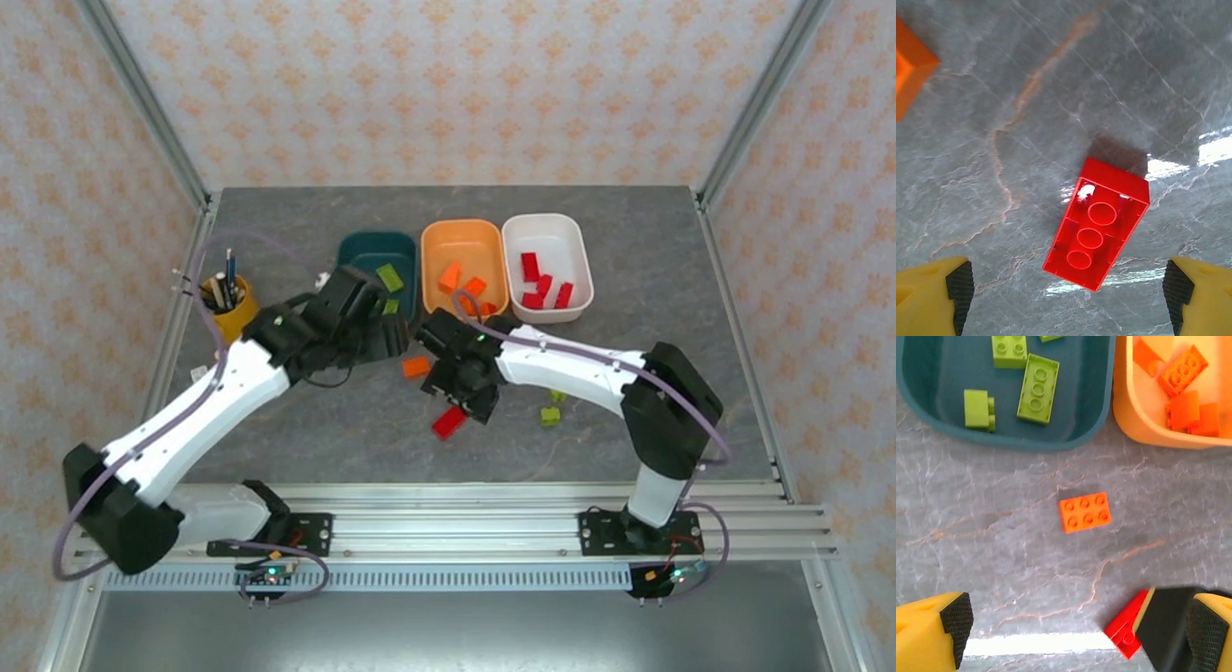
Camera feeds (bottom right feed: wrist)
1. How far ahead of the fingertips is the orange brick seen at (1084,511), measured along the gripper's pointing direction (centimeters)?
roughly 17.3 centimetres
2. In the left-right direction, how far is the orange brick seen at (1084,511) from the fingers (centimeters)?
right by 0.5 centimetres
